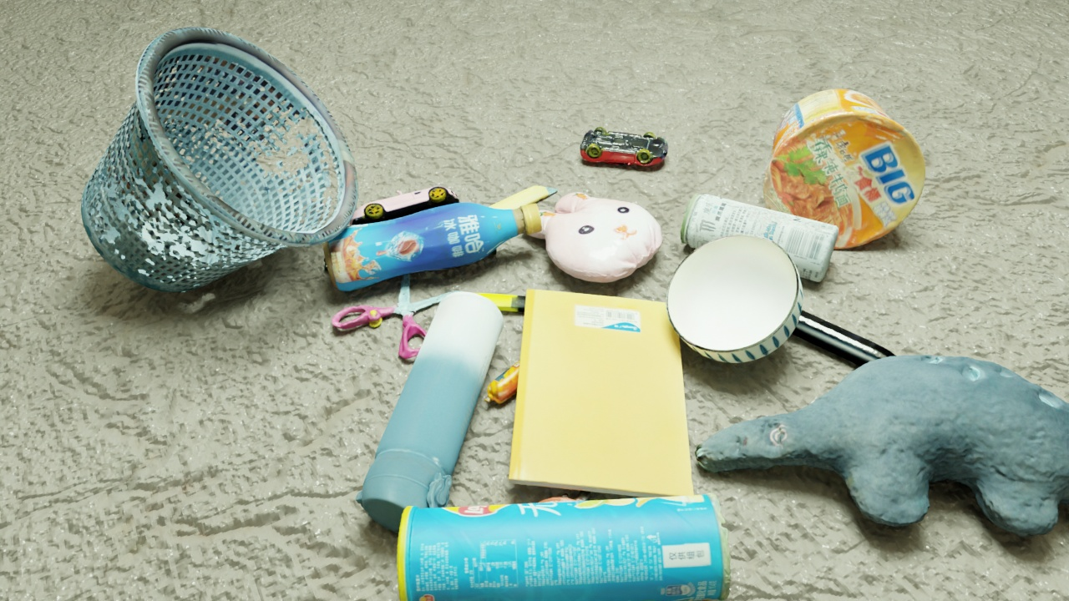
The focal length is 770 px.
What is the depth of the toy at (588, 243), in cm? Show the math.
Opposite edges: (541, 222), (661, 245)
Physical size parallel to the image plane: about 12.9 cm
Size in pixels = sqrt((661 - 541)^2 + (245 - 222)^2) = 122 px
Distance from the camera = focal length * physical size / size in pixels = 770 * 12.9 / 122 = 81.4 cm
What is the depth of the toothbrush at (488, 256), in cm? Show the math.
Opposite edges: (322, 267), (496, 254)
Physical size parallel to the image plane: about 18.7 cm
Size in pixels = sqrt((496 - 322)^2 + (267 - 254)^2) = 174 px
Distance from the camera = focal length * physical size / size in pixels = 770 * 18.7 / 174 = 82.8 cm
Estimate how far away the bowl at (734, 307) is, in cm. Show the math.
Opposite edges: (667, 297), (802, 297)
Physical size parallel to the image plane: about 12.1 cm
Size in pixels = 802 - 667 = 135 px
Distance from the camera = focal length * physical size / size in pixels = 770 * 12.1 / 135 = 69.0 cm
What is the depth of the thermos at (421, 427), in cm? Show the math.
Opposite edges: (482, 297), (391, 530)
Physical size parallel to the image plane: about 20.8 cm
Size in pixels = sqrt((482 - 391)^2 + (530 - 297)^2) = 250 px
Distance from the camera = focal length * physical size / size in pixels = 770 * 20.8 / 250 = 64.1 cm
